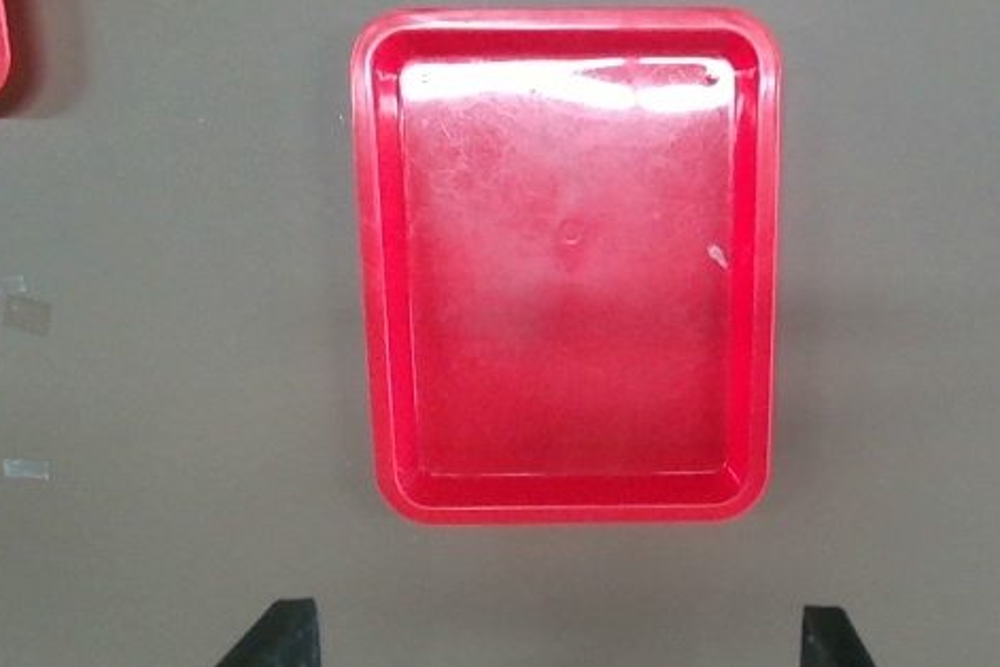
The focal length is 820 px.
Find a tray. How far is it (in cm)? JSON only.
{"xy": [567, 164], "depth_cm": 54.0}
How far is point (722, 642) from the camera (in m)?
0.61
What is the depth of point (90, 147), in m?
0.54
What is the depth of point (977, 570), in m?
0.60
